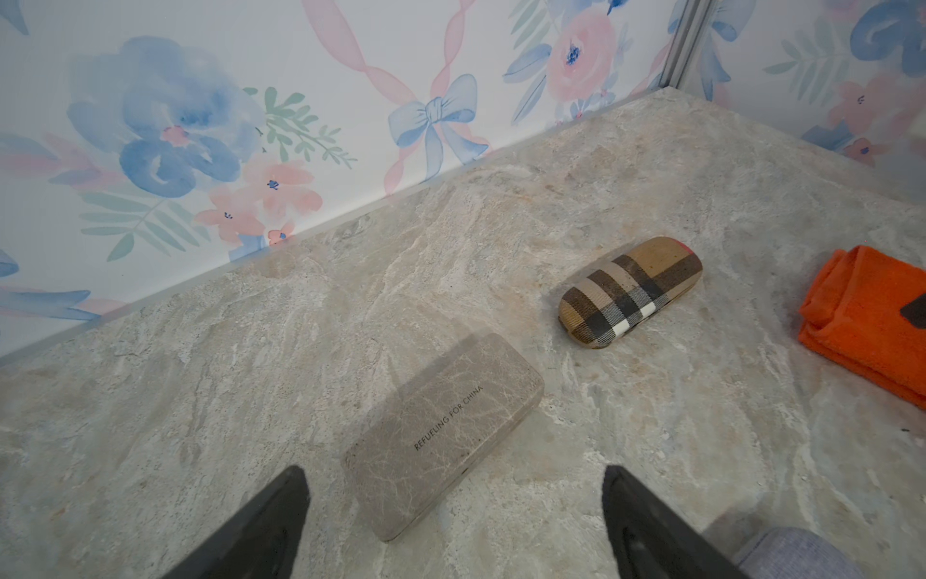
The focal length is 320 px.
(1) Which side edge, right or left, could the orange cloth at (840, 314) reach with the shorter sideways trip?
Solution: right
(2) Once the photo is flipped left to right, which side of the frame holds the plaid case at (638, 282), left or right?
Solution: left
